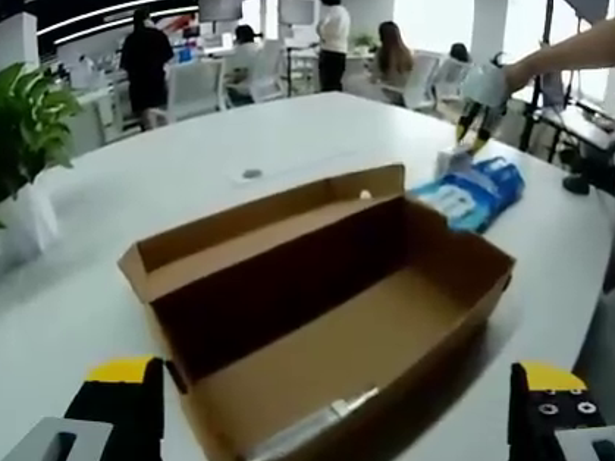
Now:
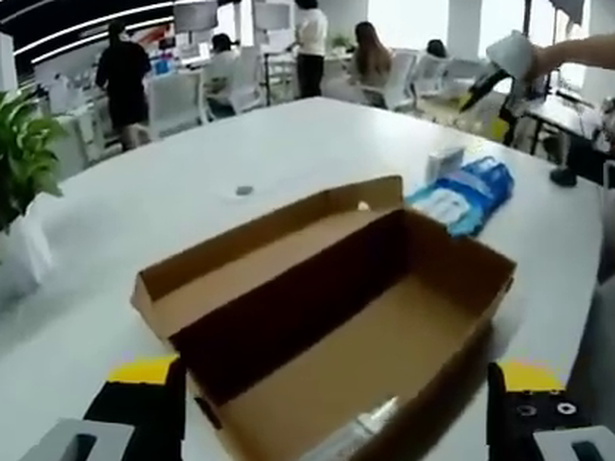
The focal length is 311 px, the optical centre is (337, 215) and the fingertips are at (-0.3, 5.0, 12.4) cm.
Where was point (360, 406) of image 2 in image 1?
[341, 391]
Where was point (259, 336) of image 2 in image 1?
[244, 313]
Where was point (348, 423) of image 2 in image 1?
[324, 407]
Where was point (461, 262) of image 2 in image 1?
[460, 255]
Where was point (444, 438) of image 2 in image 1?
[429, 431]
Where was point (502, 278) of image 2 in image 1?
[500, 273]
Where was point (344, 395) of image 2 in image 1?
[325, 379]
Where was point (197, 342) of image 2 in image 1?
[181, 311]
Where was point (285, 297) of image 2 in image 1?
[276, 274]
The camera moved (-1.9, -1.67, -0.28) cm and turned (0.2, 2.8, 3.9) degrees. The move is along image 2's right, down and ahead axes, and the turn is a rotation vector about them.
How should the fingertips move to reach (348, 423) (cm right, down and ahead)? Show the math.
Same point in image 1: (324, 407)
Lens distortion: too large to triangulate
Estimated depth ≈ 21.8 cm
Right of the camera ≈ 1.0 cm
Down from the camera ≈ 17.3 cm
Offset = (right, down, depth) - fingertips = (1.0, 17.3, 21.8) - (-0.3, 5.0, 12.4) = (1.3, 12.3, 9.4) cm
Is that point where the fingertips would close? no
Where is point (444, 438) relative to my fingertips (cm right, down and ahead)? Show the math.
Same point in image 1: (429, 431)
Lens distortion: too large to triangulate
Estimated depth ≈ 21.1 cm
Right of the camera ≈ 9.4 cm
Down from the camera ≈ 19.6 cm
Offset = (right, down, depth) - fingertips = (9.4, 19.6, 21.1) - (-0.3, 5.0, 12.4) = (9.7, 14.6, 8.7) cm
Is that point where the fingertips would close? no
